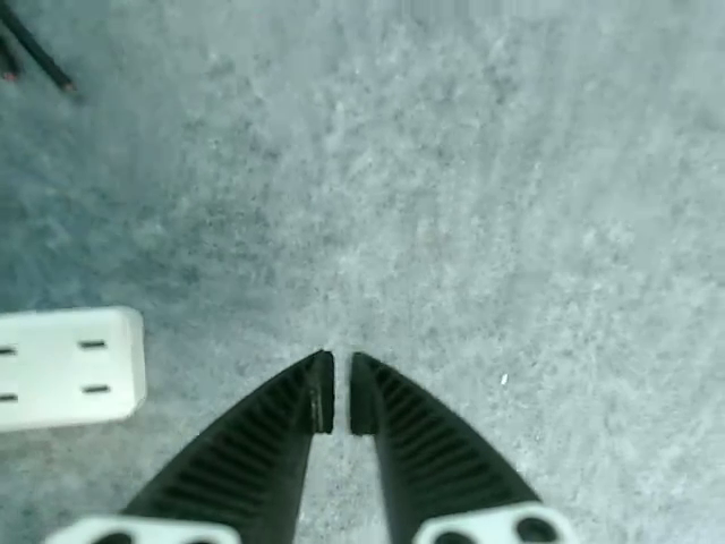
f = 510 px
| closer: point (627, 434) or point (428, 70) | point (428, 70) |
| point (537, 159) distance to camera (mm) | 154 |
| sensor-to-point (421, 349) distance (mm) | 162 |
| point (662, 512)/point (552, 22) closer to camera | point (552, 22) |
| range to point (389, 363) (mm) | 162 |
